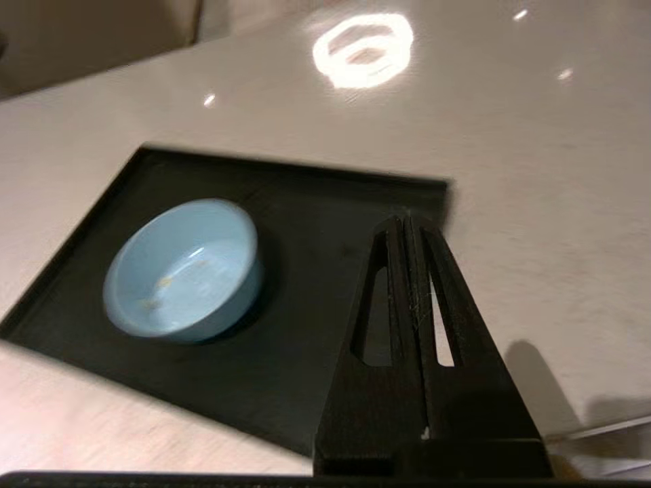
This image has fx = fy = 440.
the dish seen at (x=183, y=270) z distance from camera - 16.5 inches
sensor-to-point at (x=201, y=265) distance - 16.4 inches
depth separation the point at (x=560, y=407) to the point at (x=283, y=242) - 5.6 inches
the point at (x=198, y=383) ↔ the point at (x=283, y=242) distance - 5.5 inches
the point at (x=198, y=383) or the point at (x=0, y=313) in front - the point at (x=198, y=383)
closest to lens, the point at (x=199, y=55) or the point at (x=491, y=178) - the point at (x=491, y=178)
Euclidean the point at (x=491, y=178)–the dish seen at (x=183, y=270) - 11.8 inches
